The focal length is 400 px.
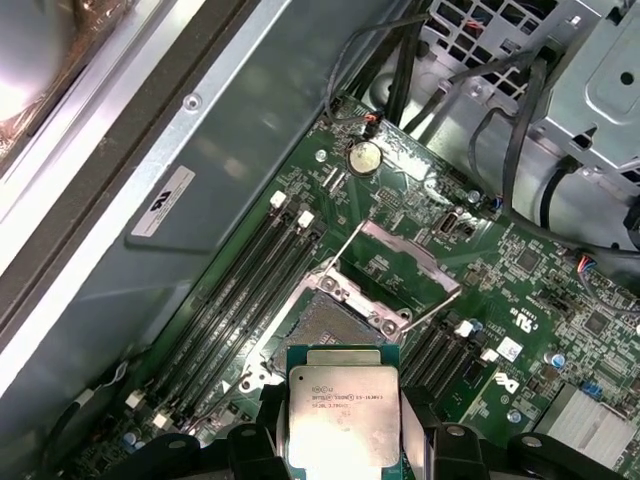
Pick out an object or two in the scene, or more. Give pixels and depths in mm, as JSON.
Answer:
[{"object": "cpu cover", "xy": [418, 254], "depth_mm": 251}]

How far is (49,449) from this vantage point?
196 millimetres

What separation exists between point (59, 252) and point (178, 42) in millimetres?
64

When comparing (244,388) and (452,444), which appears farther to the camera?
(244,388)

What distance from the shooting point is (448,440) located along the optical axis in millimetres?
101

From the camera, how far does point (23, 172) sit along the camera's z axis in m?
0.278

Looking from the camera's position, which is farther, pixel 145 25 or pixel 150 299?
pixel 145 25

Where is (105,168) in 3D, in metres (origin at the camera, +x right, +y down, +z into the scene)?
(-0.057, -0.020, 0.104)

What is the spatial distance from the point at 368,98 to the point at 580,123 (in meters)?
0.137

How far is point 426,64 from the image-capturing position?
0.902 ft

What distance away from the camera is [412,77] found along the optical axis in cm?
27.5

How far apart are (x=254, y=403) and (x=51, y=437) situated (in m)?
0.107

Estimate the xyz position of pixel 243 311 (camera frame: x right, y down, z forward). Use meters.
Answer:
(-0.048, 0.042, 0.249)

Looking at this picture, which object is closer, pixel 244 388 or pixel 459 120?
pixel 244 388

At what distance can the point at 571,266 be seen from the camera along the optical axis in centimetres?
25.0

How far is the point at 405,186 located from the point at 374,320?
3.43 inches

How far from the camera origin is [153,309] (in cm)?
22.7

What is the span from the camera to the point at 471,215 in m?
0.252
